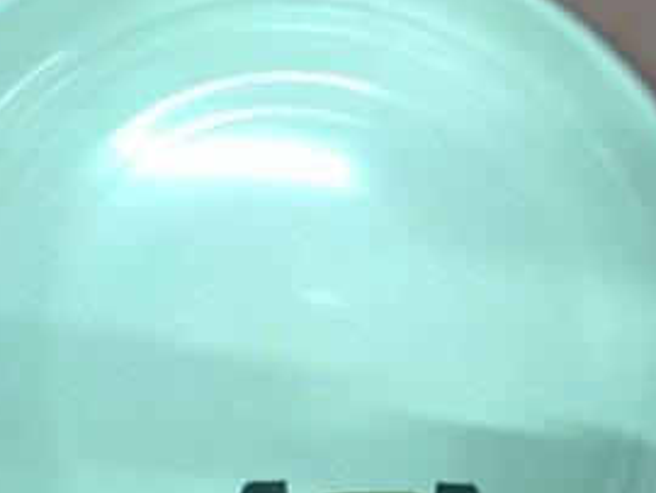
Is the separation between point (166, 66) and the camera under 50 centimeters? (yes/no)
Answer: yes
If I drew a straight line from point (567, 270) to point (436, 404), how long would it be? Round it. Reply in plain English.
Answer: The actual distance between point (567, 270) and point (436, 404) is close to 4 centimeters.
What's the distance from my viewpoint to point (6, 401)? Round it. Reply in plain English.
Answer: Point (6, 401) sits 23 centimeters from the camera.
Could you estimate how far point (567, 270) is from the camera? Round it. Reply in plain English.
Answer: Point (567, 270) appears at a camera distance of 20 centimeters.
